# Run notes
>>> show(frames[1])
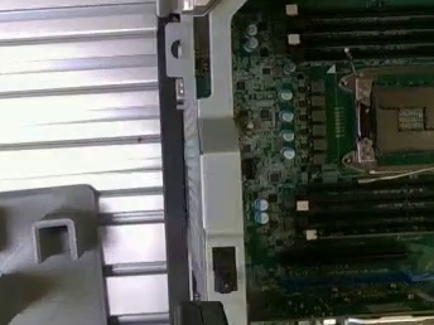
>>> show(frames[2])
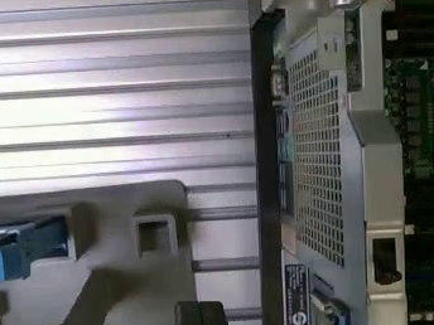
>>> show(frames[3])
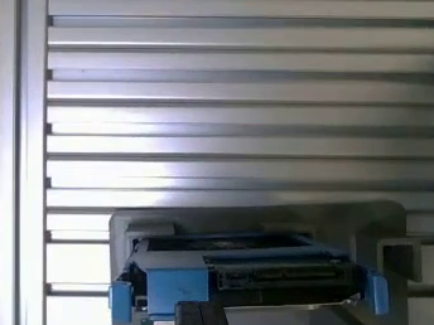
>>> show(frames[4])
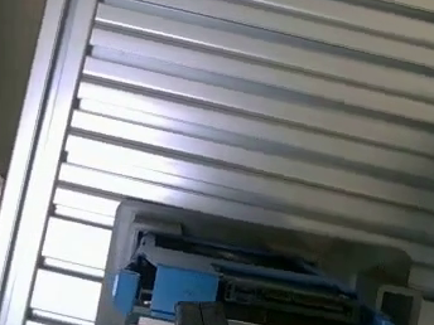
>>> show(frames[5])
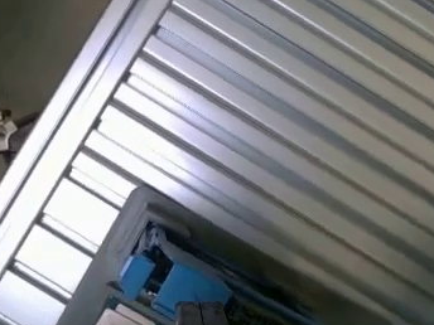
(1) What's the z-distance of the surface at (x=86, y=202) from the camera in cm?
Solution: Its depth is about 34.9 centimetres.
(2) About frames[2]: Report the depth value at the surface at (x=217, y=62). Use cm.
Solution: Close to 37.7 centimetres.
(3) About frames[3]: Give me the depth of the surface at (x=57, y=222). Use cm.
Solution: About 35.8 centimetres.
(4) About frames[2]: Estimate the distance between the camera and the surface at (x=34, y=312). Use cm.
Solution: I'd say 35.5 centimetres.
